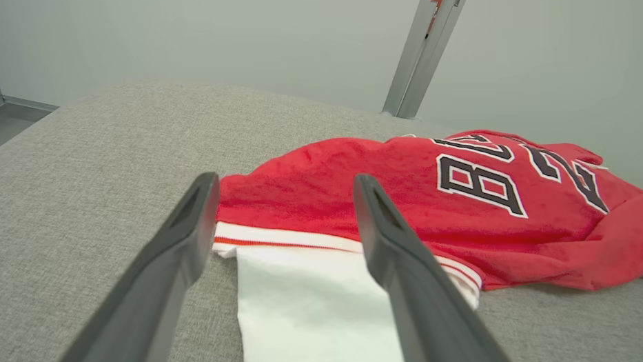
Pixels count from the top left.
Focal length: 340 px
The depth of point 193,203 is 8.8 centimeters.
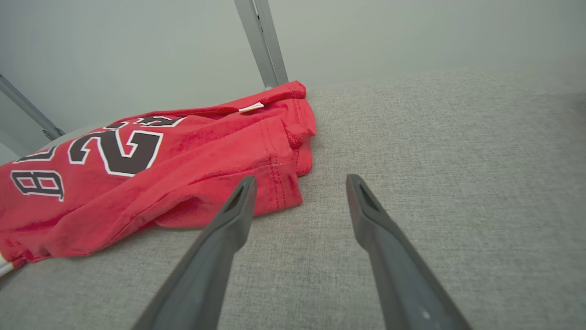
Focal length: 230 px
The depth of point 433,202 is 13.8 centimeters.
